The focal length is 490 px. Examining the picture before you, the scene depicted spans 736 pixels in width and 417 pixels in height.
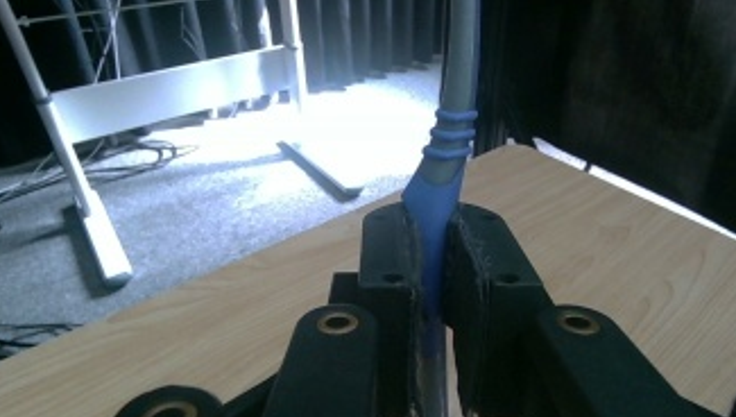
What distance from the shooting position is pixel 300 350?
6.6cm

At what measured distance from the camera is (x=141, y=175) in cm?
179.8

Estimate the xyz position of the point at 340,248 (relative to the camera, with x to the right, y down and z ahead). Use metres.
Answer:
(-0.024, 0.037, 0.449)

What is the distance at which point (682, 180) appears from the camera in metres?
1.245

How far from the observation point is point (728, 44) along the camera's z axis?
1072mm

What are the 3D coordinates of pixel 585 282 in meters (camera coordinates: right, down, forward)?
(0.181, 0.061, 0.401)

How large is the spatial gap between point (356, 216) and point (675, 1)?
110.2cm

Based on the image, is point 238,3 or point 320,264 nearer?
point 320,264

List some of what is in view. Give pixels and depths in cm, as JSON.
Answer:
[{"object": "toothbrush", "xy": [444, 164], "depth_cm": 9.5}]

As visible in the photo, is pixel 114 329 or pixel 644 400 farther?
pixel 114 329

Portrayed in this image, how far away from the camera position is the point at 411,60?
273.5cm

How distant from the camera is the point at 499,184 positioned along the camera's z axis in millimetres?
534

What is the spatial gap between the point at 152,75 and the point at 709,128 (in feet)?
4.976

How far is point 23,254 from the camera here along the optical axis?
4.805 feet

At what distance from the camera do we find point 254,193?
5.534 ft

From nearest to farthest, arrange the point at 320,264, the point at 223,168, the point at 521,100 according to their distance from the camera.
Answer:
the point at 320,264
the point at 521,100
the point at 223,168

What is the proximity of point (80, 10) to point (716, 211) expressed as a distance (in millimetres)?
1990

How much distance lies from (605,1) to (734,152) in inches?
20.05
